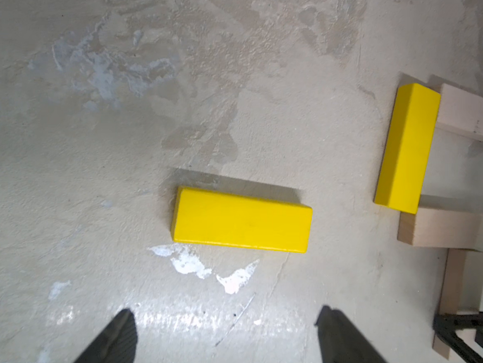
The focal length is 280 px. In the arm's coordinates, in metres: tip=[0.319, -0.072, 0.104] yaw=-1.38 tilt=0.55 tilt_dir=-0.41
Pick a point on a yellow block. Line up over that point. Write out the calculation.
Yellow block: pixel (217, 219)
Going straight down, the gripper lands at: (190, 247)
Offset right in the picture ≈ 0.014 m
Offset up in the picture ≈ 0.020 m
Picture right, in the arm's axes = (cos(yaw), sin(yaw)) = (cos(-1.38), sin(-1.38)) = (0.190, -0.982)
Picture up, in the arm's axes = (-sin(yaw), cos(yaw)) = (0.982, 0.190)
Move = offset right × picture right + offset up × picture up = 0.014 × (0.190, -0.982) + 0.020 × (0.982, 0.190) = (0.022, -0.010) m
Goal = tip + move = (0.319, -0.072) + (0.022, -0.010) = (0.341, -0.082) m
Length of the move = √(0.022² + (-0.010)²) = 0.024 m
Already lined up (within 0.02 m)? 0.024 ≥ 0.02, so no
